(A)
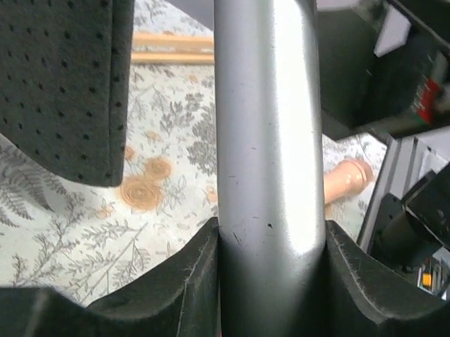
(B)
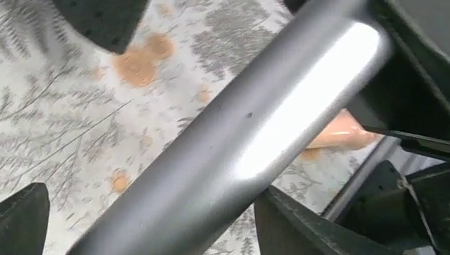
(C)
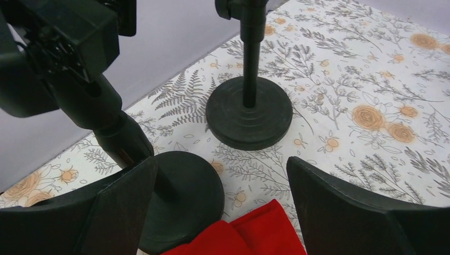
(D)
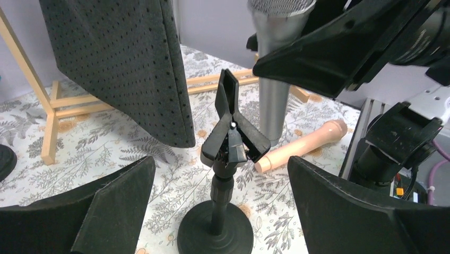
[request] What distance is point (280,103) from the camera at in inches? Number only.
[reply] 9.6
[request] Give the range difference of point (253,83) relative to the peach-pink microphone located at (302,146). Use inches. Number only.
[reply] 8.8
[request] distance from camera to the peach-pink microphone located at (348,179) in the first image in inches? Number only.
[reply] 20.2
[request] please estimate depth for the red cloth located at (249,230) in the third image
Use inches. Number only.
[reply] 8.2
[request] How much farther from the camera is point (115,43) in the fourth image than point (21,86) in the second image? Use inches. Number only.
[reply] 2.4
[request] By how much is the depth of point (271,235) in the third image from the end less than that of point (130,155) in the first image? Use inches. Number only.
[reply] 13.3
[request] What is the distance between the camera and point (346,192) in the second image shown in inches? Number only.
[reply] 20.4
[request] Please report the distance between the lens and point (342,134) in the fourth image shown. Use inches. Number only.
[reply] 19.1
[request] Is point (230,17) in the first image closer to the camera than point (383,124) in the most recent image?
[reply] yes
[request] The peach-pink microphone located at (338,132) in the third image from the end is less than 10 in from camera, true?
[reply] no
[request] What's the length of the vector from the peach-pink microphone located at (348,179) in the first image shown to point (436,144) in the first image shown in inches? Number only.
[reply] 12.9
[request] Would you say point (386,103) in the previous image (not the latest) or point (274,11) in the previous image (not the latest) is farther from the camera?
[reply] point (274,11) in the previous image (not the latest)
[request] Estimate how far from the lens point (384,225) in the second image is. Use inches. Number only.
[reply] 18.4
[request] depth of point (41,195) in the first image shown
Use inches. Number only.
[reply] 15.7
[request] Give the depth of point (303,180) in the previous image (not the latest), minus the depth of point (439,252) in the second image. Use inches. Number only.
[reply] -12.2
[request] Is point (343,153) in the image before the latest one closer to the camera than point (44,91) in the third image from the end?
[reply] yes
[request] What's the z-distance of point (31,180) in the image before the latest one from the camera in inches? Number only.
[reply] 10.5
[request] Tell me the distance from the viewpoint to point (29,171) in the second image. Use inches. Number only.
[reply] 12.1
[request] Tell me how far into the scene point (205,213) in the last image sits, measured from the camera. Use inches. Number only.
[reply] 13.7
